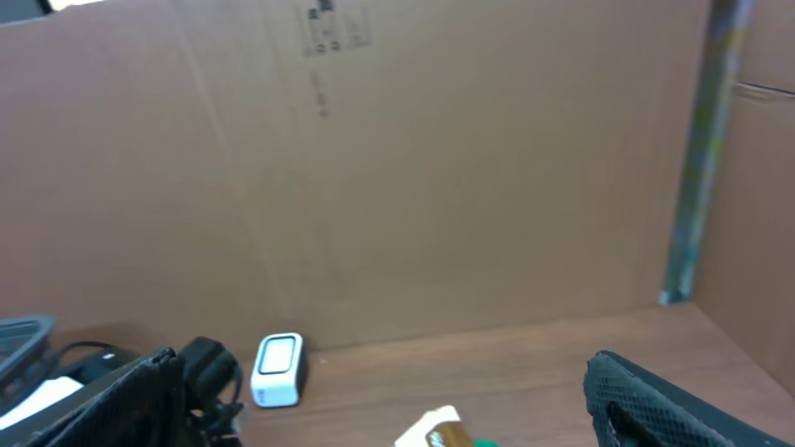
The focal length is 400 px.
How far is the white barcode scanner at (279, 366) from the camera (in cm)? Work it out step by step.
True size ~ 14.1 cm
Endpoints: (279, 334), (279, 406)
Size in the image = 406 - 334 = 72 px
Distance = focal length * true size / size in the image = 400 * 14.1 / 72 = 78.3 cm
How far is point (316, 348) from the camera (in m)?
0.928
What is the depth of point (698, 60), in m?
0.631
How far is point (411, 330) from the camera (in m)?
0.895
